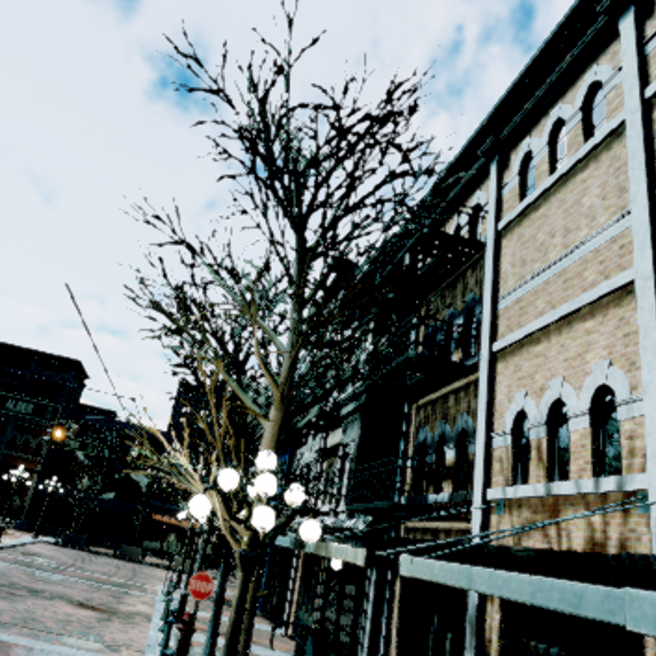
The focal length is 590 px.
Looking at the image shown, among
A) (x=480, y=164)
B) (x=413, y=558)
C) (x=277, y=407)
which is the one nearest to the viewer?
(x=413, y=558)

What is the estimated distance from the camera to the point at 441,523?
11995 millimetres

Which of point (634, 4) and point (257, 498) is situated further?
point (634, 4)

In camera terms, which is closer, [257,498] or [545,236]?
[257,498]

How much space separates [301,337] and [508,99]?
7586mm

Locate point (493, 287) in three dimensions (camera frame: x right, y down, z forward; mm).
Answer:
(3015, -846, 11595)

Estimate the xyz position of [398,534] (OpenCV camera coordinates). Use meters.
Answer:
(1.42, 4.41, 13.86)

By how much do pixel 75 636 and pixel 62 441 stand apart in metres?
7.14

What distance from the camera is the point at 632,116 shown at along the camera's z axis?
8.36m

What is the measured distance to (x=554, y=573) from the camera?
832 cm

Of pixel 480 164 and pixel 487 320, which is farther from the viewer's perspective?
pixel 480 164

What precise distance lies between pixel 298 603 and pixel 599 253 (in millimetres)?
16905

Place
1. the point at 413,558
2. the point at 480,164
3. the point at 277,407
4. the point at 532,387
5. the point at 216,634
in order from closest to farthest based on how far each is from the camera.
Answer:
the point at 413,558 < the point at 277,407 < the point at 532,387 < the point at 480,164 < the point at 216,634

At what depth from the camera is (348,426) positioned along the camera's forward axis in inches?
768

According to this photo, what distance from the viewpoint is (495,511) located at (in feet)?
33.3

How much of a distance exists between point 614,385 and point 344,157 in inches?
180

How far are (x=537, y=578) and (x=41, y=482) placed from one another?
158 ft

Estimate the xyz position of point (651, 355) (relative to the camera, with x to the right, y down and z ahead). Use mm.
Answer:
(3547, 249, 7210)

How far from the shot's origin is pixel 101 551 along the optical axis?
129 feet

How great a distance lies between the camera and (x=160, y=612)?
19.8 m

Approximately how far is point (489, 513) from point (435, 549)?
6.63 ft

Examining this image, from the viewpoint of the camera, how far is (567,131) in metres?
10.3

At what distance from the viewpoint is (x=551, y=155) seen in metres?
10.8
